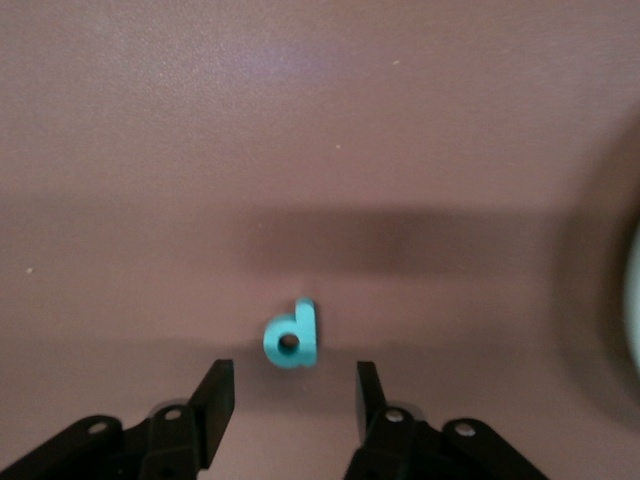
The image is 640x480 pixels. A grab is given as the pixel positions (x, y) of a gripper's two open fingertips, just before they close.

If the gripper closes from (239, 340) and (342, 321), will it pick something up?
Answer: Yes

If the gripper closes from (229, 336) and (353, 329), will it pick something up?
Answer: Yes

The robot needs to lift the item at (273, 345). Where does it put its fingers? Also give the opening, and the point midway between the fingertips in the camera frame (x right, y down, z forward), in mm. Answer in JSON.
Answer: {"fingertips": [[253, 356], [338, 309]], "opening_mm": 47, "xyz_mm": [-13, 43, 182]}

